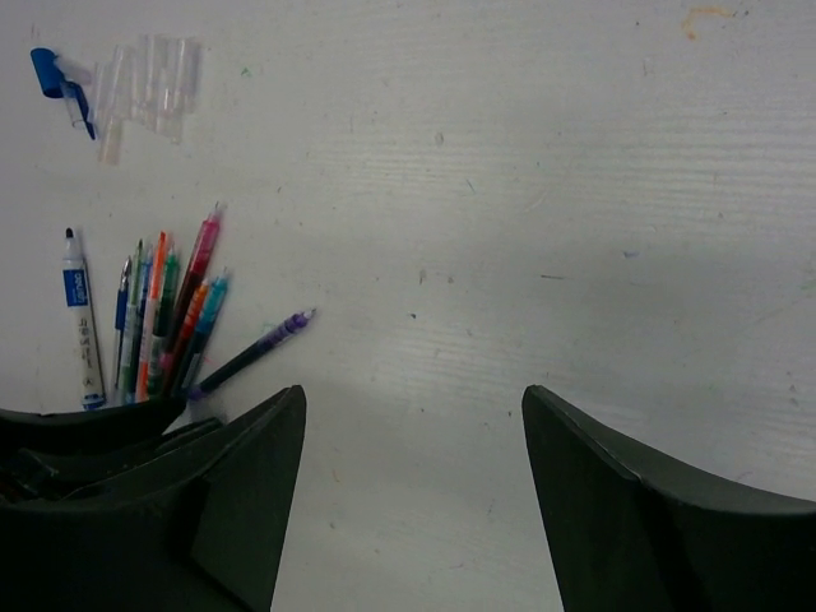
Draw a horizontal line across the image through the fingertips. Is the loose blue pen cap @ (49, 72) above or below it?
above

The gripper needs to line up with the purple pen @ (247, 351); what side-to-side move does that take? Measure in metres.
left by 0.103 m

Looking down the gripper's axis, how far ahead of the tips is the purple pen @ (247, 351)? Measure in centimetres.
about 9.6 cm

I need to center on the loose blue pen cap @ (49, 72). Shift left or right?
left

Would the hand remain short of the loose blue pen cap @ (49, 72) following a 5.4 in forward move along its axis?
yep

